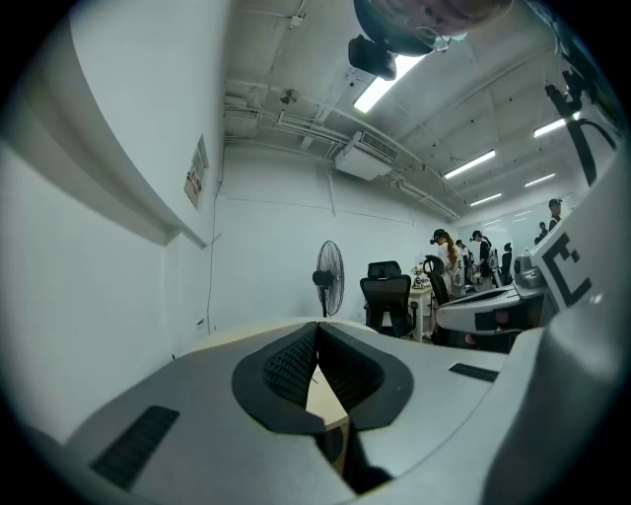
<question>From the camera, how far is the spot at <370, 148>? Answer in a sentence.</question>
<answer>The camera's distance to the spot at <370, 148> comes out to 2.10 meters.</answer>
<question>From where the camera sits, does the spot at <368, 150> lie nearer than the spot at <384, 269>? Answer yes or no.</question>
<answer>no</answer>
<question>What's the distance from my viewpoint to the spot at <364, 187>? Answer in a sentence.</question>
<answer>Looking through the camera, the spot at <364, 187> is about 3.10 meters away.</answer>
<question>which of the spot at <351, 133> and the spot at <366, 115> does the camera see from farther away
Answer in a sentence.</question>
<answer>Checking the spot at <351, 133> against the spot at <366, 115>, the farther from the camera turns out to be the spot at <351, 133>.</answer>
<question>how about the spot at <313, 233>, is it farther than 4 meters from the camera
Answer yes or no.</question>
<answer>no</answer>
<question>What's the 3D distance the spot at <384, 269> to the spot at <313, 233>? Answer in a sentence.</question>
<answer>Going straight from the spot at <384, 269> to the spot at <313, 233> covers 1.24 meters.</answer>
